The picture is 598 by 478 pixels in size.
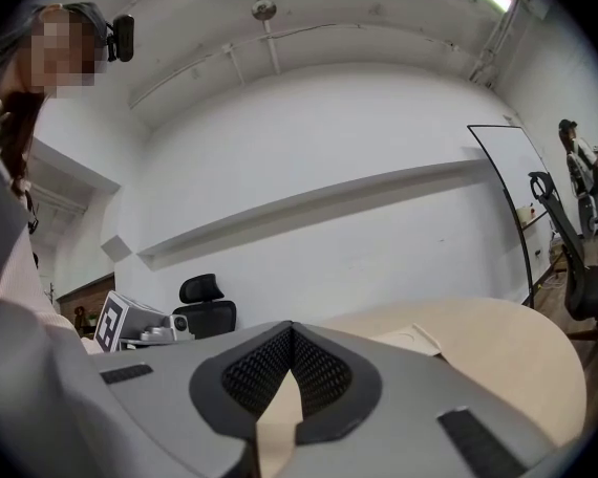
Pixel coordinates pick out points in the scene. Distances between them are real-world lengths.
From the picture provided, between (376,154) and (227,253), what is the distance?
118.7 cm

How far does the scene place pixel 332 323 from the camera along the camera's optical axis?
0.79 meters

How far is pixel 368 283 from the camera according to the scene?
89.9 cm

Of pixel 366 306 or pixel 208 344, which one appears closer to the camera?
pixel 208 344

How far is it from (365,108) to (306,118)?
0.49m

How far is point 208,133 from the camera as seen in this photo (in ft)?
3.63

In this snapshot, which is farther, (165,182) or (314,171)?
(165,182)

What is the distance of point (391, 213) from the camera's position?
0.97 m

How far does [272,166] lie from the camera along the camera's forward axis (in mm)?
952

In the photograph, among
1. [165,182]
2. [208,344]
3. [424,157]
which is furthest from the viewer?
[165,182]

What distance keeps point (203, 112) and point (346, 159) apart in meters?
1.53

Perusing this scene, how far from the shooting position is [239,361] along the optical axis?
2.44 inches

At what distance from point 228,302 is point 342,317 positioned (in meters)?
0.68

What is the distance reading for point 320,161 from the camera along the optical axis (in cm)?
92.4

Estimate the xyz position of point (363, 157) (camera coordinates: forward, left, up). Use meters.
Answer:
(0.902, -0.410, 0.512)

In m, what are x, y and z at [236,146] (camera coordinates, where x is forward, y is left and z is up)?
(1.028, 0.459, 0.694)

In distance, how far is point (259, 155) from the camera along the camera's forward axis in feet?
3.22

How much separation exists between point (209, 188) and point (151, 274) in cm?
92.5

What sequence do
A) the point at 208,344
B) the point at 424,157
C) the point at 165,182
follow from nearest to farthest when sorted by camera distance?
the point at 208,344 → the point at 424,157 → the point at 165,182

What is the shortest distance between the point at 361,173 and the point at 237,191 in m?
0.77

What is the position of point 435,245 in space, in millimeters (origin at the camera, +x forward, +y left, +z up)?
(897, -936, -46)

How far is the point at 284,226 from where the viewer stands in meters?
1.02
